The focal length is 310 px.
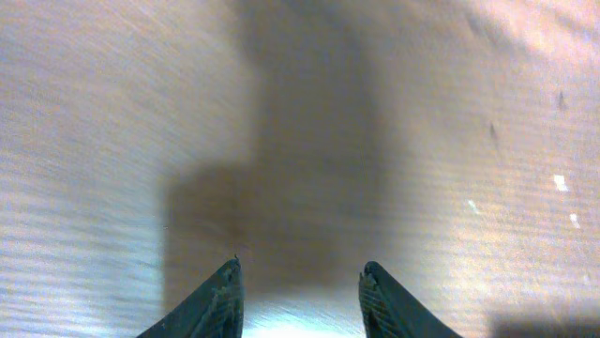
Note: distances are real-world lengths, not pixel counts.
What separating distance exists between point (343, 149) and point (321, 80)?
27 mm

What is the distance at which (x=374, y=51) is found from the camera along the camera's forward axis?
0.12 metres

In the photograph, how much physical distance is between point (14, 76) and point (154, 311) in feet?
0.29

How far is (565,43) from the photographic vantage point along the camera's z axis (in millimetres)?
135

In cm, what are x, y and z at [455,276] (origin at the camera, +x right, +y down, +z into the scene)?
(6.1, 4.3, 12.1)

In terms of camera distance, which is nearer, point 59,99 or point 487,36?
point 59,99

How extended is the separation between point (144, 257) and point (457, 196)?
119 mm

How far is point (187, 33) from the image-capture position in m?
0.11

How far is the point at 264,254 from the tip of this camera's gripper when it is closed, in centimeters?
1.8

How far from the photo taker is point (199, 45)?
0.11 meters

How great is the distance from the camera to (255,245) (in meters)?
0.11

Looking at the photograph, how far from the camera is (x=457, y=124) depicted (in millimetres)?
124

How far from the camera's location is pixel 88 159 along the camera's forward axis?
100 mm

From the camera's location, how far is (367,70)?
0.12 meters

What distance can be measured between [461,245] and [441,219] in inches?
0.56

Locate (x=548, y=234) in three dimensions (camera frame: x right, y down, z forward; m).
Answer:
(0.106, 0.028, 0.130)

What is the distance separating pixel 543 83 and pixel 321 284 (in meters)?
0.13

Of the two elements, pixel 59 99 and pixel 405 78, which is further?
pixel 405 78

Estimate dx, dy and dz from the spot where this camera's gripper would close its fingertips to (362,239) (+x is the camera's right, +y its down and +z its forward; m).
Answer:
(0.024, -0.007, 0.020)

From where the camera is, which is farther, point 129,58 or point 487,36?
point 487,36

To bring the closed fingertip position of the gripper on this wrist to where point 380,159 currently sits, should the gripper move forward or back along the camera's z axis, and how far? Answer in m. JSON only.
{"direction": "forward", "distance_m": 0.022}

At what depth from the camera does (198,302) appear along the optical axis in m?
0.07

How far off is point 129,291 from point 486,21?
0.17 meters

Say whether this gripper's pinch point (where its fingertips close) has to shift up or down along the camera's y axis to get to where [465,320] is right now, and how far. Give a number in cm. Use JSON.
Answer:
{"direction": "down", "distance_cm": 2.7}

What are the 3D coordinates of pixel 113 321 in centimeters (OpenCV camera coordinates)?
(-6.2, 5.0, 9.9)
